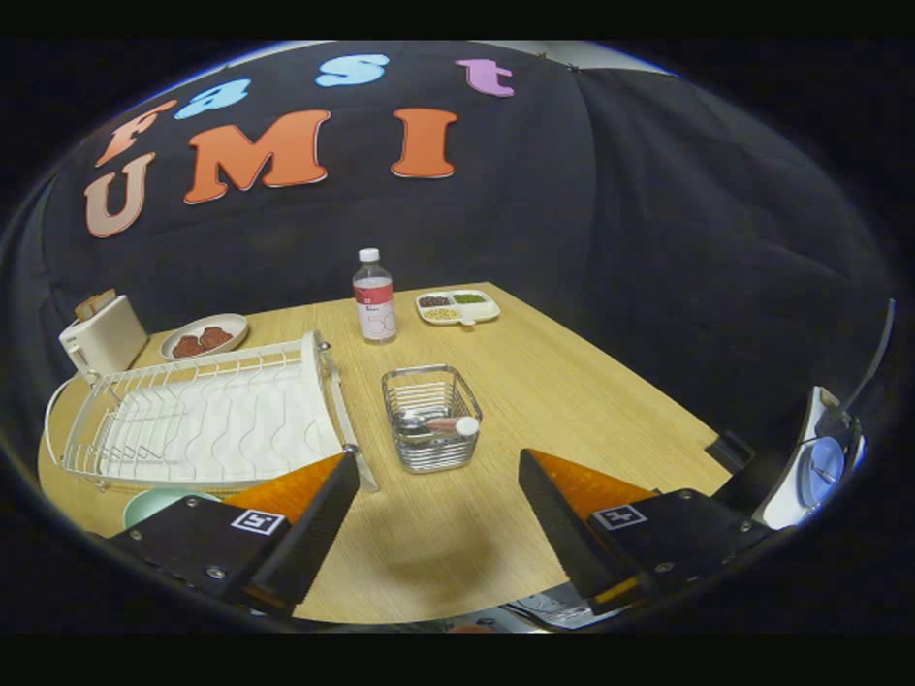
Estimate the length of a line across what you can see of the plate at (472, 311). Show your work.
True size ≈ 16.5 cm
Edges: (416, 306), (498, 306)
Size in pixels = 498 - 416 = 82 px
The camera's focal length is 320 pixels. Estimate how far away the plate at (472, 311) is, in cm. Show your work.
Depth = focal length · true size / size in pixels = 320 · 16.5 / 82 = 64.4 cm
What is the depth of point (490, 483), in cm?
28.6
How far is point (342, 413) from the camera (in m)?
0.343
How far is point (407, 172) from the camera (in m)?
0.638
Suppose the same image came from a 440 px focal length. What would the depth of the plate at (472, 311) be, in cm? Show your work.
Depth = focal length · true size / size in pixels = 440 · 16.5 / 82 = 88.5 cm
